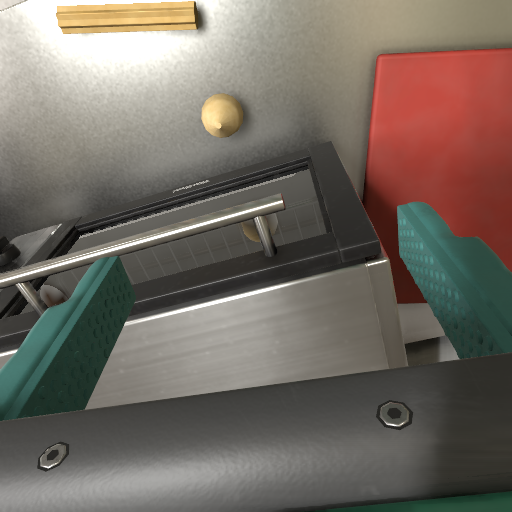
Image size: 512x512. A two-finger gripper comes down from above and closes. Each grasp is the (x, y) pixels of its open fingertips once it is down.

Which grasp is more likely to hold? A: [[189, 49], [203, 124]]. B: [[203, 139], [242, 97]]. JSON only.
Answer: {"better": "B", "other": "finger_hits_object"}

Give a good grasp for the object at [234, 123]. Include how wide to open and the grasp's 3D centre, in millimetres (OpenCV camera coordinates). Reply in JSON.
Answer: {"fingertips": [[197, 137], [247, 96]], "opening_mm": 72, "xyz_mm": [-38, -153, 457]}

